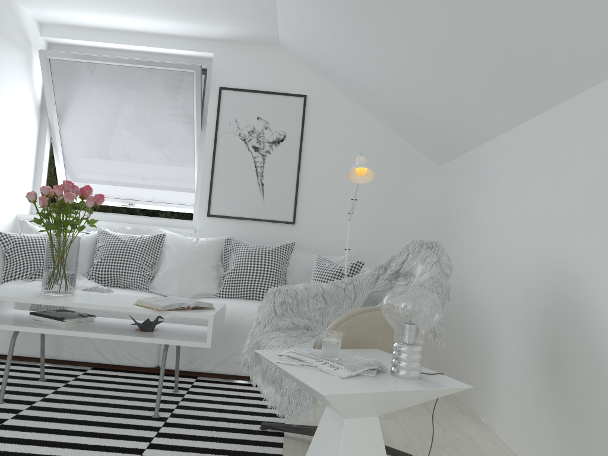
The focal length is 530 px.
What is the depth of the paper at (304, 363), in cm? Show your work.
Opposite edges: (276, 361), (375, 375)
Physical size ≈ 32.2 cm
Size in pixels = sqrt((375 - 276)^2 + (375 - 361)^2) = 100 px
Distance from the camera = focal length * physical size / size in pixels = 530 * 32.2 / 100 = 170.7 cm
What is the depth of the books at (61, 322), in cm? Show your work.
Opposite edges: (29, 318), (94, 320)
Physical size ≈ 33.5 cm
Size in pixels = sqrt((94 - 29)^2 + (320 - 318)^2) = 65 px
Distance from the camera = focal length * physical size / size in pixels = 530 * 33.5 / 65 = 273.2 cm
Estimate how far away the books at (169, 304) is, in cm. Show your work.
Opposite edges: (134, 304), (208, 302)
Physical size ≈ 37.9 cm
Size in pixels = sqrt((208 - 134)^2 + (304 - 302)^2) = 74 px
Distance from the camera = focal length * physical size / size in pixels = 530 * 37.9 / 74 = 271.4 cm
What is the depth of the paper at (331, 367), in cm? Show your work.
Opposite edges: (282, 351), (375, 373)
Physical size ≈ 31.0 cm
Size in pixels = sqrt((375 - 282)^2 + (373 - 351)^2) = 96 px
Distance from the camera = focal length * physical size / size in pixels = 530 * 31.0 / 96 = 171.1 cm
